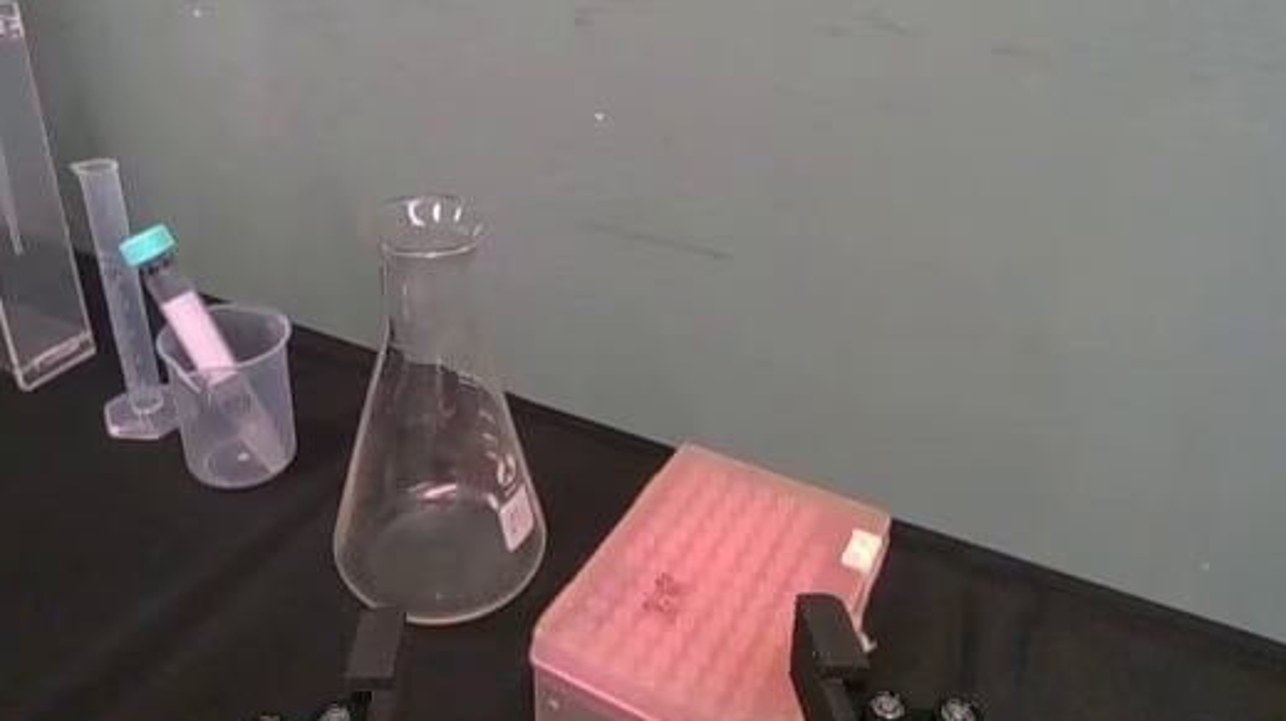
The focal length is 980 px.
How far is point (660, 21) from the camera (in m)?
0.66
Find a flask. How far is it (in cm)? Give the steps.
Pixel: (439, 427)
Edges: (441, 196), (441, 623)
Size in the image = 623 − 196 = 427 px
Physical size ≈ 16.0 cm
Depth = focal length × physical size ÷ size in the image = 980 × 16.0 ÷ 427 = 36.7 cm
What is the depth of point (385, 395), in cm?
35.4
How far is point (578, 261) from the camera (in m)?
0.78
